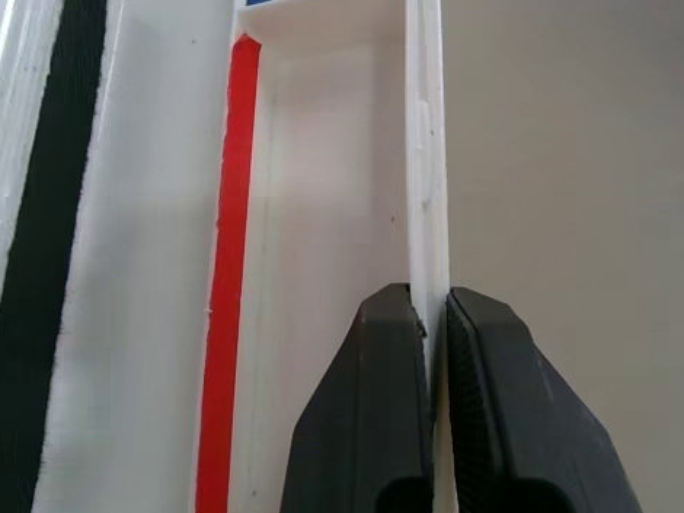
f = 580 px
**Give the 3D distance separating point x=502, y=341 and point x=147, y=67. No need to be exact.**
approximately 12 cm

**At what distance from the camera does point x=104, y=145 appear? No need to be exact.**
approximately 14 cm

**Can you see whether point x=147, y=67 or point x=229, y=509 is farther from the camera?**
point x=147, y=67

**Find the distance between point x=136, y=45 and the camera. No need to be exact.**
approximately 15 cm

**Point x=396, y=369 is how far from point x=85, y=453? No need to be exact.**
approximately 8 cm

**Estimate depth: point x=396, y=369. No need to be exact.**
approximately 7 cm

